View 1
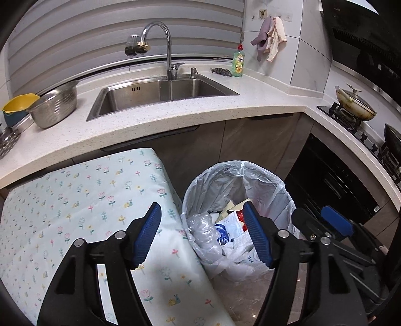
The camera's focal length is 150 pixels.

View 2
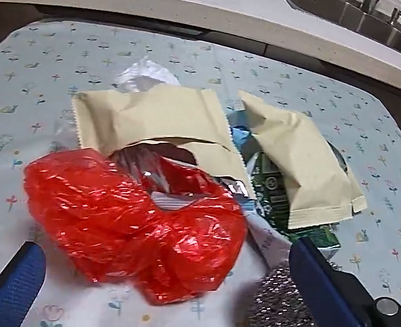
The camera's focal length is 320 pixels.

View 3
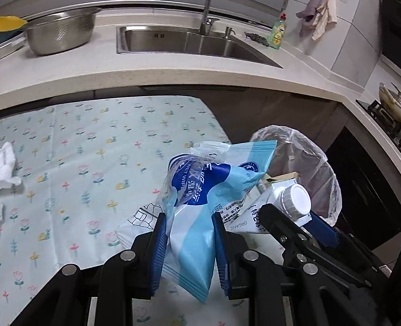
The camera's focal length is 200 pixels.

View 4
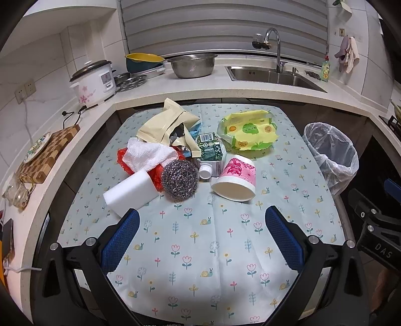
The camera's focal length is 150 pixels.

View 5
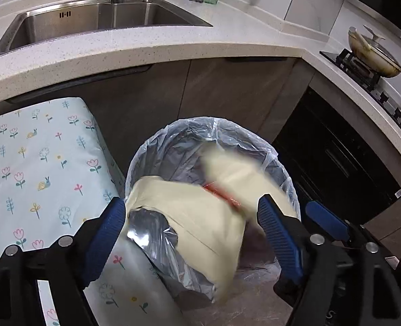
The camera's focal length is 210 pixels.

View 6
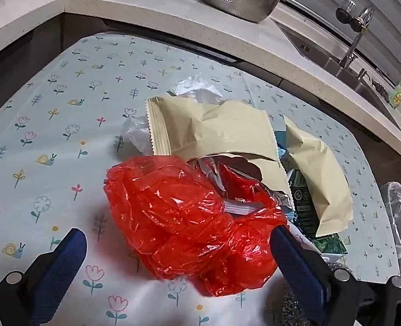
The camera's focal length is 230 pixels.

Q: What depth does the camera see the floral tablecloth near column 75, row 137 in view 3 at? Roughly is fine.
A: 30 cm
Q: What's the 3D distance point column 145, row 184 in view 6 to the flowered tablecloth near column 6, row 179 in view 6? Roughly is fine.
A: 16 cm
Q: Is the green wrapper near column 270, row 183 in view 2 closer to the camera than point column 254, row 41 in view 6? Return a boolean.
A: True
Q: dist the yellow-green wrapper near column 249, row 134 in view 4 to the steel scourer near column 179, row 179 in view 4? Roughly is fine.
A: 21 cm
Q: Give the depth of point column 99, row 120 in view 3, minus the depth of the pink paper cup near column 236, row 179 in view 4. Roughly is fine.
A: 7 cm
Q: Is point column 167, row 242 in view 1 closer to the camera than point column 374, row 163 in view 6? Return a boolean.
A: True
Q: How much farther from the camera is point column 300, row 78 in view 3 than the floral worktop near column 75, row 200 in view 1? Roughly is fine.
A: 37 cm
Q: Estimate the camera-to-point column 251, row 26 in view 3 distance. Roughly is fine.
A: 93 cm
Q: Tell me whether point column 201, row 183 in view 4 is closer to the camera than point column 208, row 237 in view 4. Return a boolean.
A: False
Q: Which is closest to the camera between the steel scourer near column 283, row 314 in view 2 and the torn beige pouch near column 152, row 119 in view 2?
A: The steel scourer
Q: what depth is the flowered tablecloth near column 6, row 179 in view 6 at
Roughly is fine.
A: 16 cm
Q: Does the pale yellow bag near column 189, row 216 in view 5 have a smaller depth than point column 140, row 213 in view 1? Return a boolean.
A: True
